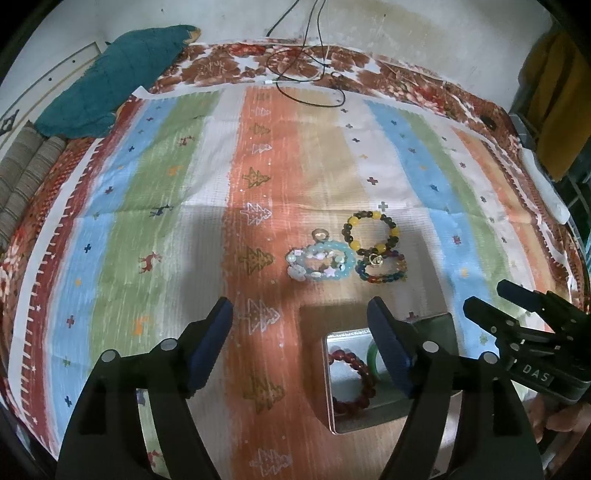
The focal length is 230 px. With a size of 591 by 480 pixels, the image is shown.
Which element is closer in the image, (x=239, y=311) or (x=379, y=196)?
(x=239, y=311)

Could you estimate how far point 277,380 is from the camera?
19.3cm

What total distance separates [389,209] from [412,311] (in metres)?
0.16

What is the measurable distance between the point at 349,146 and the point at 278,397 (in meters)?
0.41

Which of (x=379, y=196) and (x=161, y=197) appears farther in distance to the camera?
(x=379, y=196)

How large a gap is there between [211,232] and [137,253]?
10.6 cm

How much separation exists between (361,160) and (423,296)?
25.4cm

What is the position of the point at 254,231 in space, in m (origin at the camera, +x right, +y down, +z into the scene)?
(-0.055, -0.016, 0.278)

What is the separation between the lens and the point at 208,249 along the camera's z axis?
0.25 meters

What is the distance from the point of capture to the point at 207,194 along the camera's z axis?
293mm

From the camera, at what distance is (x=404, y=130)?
1.557ft

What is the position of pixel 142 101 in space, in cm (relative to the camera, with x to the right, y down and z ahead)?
(-42.3, -38.5, 41.1)

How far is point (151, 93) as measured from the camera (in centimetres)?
43.7

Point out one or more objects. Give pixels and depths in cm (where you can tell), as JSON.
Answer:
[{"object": "metal tin", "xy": [347, 425], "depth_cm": 13.9}, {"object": "dark red bead bracelet", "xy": [351, 384]}]

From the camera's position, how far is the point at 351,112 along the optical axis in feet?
1.52

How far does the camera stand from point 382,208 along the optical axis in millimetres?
328

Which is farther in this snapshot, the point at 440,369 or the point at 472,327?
the point at 472,327

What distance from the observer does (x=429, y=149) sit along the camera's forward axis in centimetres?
45.1
